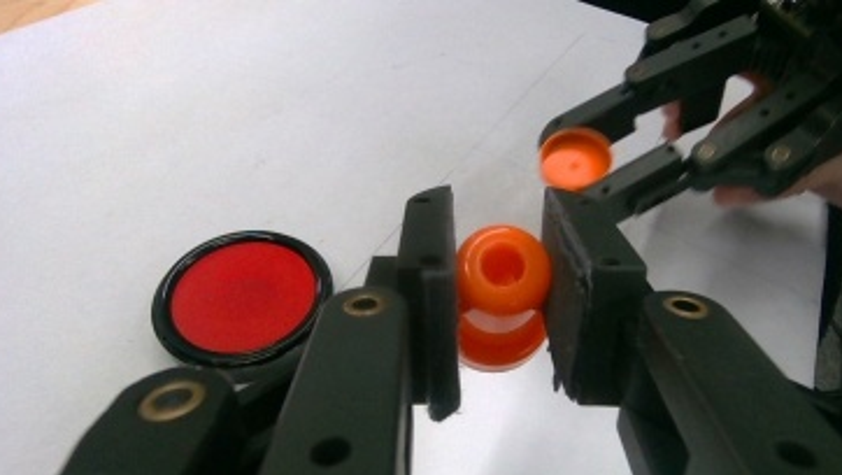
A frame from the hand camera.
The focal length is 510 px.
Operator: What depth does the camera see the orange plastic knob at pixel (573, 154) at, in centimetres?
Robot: Approximately 19.1 centimetres.
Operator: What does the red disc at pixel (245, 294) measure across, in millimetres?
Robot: Approximately 55 millimetres.
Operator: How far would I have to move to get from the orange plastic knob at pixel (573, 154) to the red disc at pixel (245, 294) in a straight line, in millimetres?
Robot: Approximately 140 millimetres.
